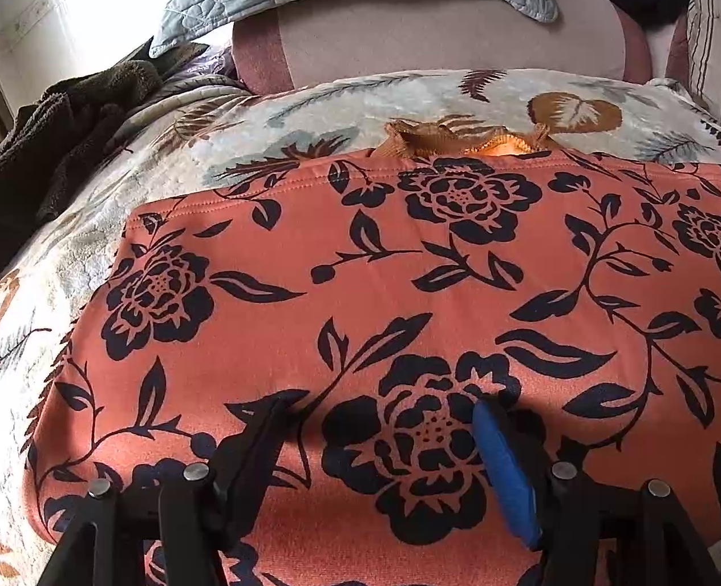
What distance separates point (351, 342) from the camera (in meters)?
0.132

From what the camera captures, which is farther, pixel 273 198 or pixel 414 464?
pixel 273 198

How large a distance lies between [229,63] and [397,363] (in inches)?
25.20

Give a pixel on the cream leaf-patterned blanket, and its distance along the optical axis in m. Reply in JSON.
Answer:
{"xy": [92, 227], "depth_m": 0.255}

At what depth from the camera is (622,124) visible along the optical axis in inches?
10.95

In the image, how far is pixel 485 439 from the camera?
0.302ft

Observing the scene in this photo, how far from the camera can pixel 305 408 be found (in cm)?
11.6

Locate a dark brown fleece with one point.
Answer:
[36,160]

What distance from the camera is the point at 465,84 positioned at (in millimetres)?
366

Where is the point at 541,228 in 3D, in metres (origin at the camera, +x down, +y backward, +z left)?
(-0.033, -0.157, -0.090)

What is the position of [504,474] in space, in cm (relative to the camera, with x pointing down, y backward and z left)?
(4.7, -7.7, -3.7)

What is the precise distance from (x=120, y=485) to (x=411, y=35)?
0.607m

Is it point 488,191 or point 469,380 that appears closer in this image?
point 469,380

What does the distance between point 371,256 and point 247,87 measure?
0.528 m

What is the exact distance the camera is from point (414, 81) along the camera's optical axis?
0.383 m

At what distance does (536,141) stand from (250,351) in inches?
9.93

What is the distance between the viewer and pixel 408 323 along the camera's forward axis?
0.133m

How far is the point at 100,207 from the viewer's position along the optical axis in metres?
0.287

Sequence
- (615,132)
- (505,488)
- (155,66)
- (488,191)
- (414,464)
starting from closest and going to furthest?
(505,488)
(414,464)
(488,191)
(615,132)
(155,66)
